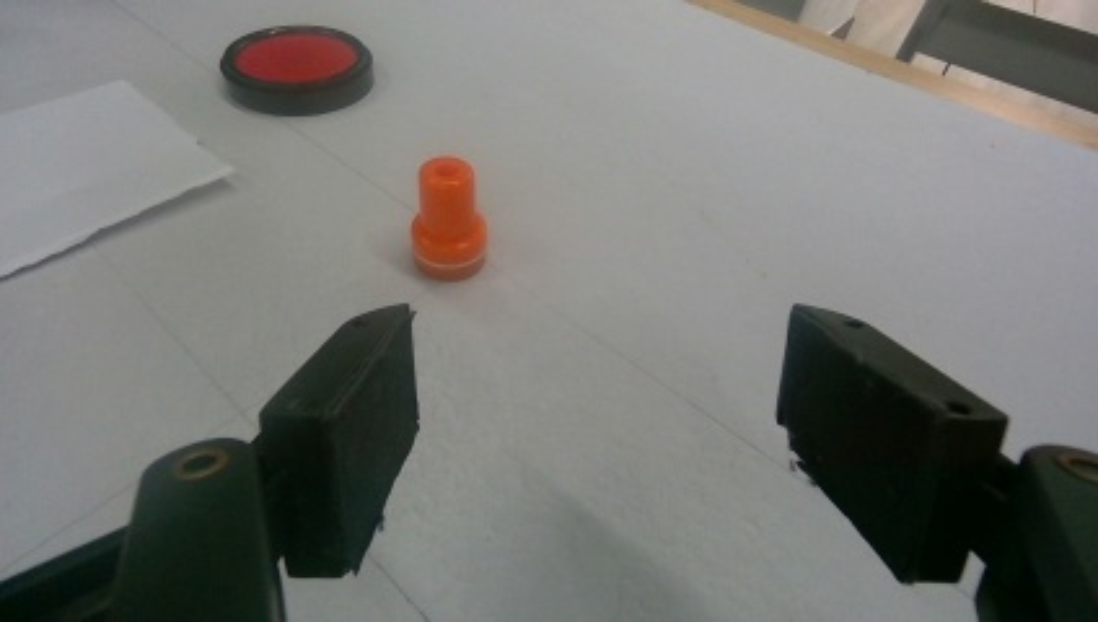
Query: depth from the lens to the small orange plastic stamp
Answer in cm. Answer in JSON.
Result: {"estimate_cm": 18.2}
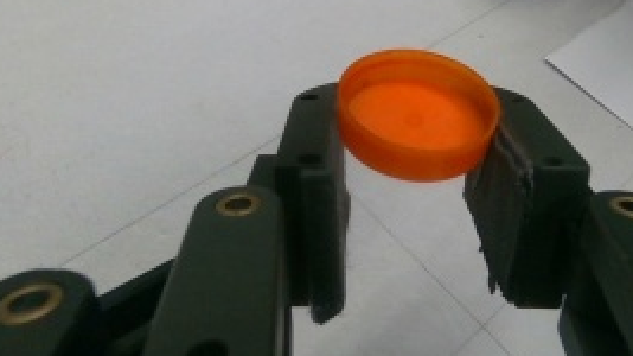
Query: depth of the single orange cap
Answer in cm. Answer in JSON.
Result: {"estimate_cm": 10.2}
